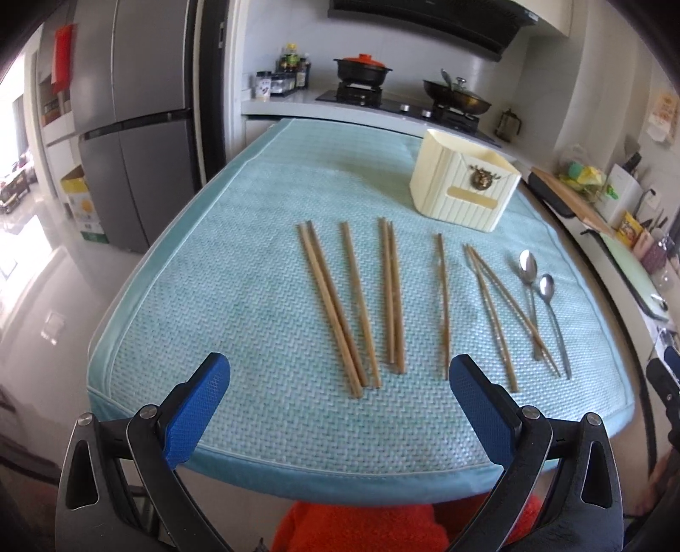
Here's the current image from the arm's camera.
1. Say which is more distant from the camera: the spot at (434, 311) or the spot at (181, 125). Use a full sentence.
Between the spot at (434, 311) and the spot at (181, 125), the object deeper in the scene is the spot at (181, 125).
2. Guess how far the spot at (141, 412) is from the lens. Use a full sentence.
The spot at (141, 412) sits 6.1 cm from the camera.
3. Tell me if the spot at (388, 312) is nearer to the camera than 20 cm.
No.
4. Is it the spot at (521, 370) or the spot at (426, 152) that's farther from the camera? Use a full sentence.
Of the spot at (521, 370) and the spot at (426, 152), the more distant from the viewpoint is the spot at (426, 152).
